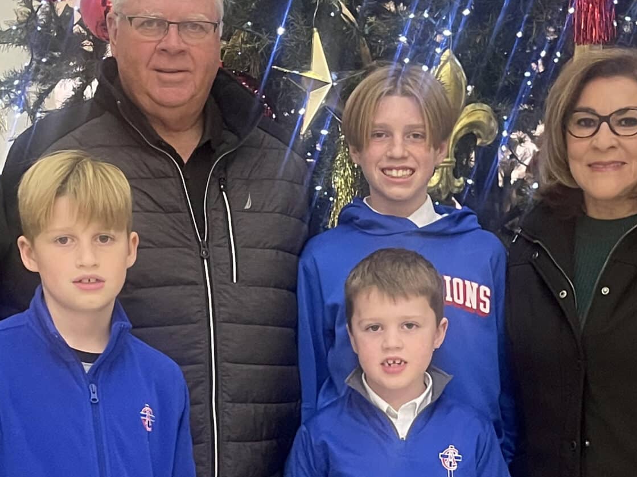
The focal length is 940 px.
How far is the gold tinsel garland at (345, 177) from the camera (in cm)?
227.3
